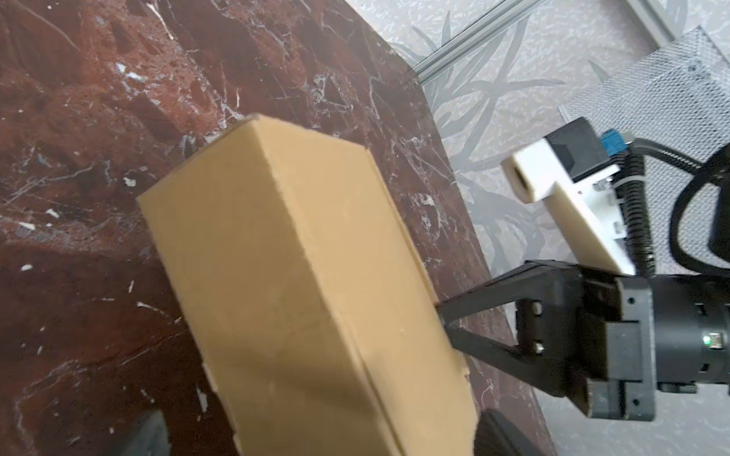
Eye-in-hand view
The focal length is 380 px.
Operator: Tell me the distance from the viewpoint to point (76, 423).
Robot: About 13.9 cm.
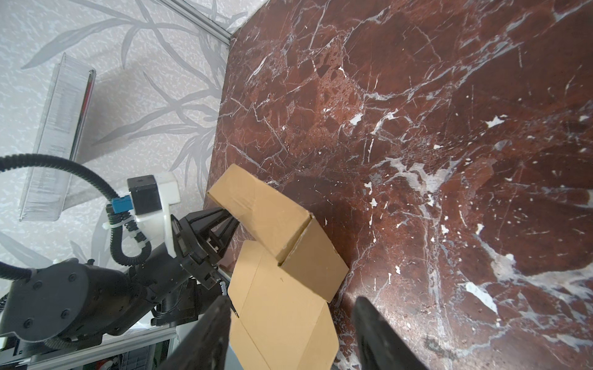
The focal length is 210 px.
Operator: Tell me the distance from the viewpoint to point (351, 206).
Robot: About 30.9 cm.
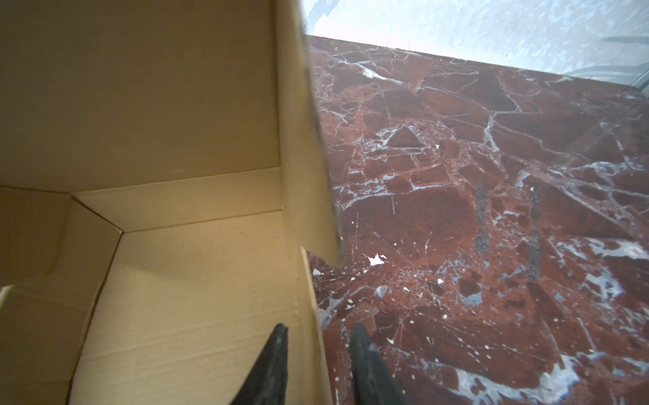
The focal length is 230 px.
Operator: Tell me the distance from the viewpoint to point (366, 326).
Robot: About 16.3 cm.
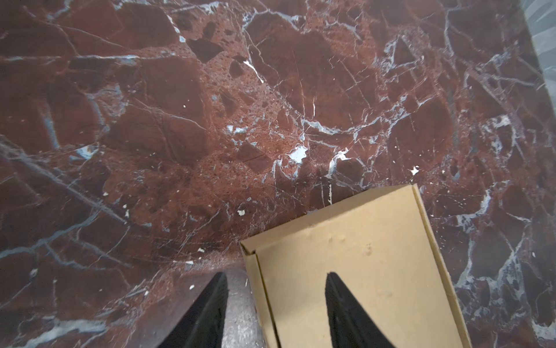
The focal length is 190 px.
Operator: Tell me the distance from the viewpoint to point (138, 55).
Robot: About 16.8 cm.
